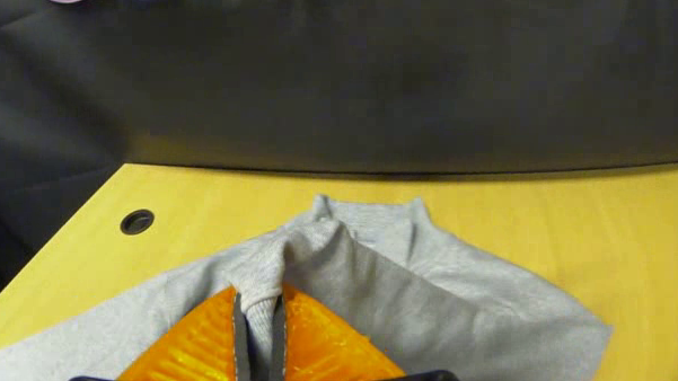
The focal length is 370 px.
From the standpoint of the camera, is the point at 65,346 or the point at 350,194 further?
the point at 350,194

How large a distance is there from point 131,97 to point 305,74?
0.838ft

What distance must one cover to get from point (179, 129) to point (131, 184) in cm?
17.0

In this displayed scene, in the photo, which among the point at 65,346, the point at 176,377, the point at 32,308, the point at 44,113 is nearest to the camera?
the point at 176,377

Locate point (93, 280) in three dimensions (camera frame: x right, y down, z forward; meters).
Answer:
(-0.309, 0.150, 0.382)

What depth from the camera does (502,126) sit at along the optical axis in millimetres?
405

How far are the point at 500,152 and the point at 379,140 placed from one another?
0.161 m

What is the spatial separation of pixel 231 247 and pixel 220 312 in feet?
0.962

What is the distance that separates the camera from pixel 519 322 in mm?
280

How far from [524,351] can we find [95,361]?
15.65 inches

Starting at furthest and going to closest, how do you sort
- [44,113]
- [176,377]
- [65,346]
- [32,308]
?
[44,113] → [32,308] → [65,346] → [176,377]

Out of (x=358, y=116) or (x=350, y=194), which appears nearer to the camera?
(x=358, y=116)

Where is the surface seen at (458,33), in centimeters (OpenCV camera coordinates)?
(13.4, -17.7, 33.2)

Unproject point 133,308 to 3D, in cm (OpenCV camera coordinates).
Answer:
(-21.8, 16.2, 34.1)

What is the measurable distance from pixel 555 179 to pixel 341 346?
45.4 centimetres

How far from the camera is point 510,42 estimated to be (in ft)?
1.078

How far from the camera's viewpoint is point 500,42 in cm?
33.1

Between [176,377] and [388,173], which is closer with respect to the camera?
[176,377]

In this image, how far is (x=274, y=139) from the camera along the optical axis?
469 millimetres

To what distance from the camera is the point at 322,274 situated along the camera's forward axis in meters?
0.168

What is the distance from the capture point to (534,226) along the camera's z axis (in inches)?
15.31

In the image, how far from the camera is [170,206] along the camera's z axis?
1.632 ft

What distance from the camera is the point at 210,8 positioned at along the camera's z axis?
0.329 metres
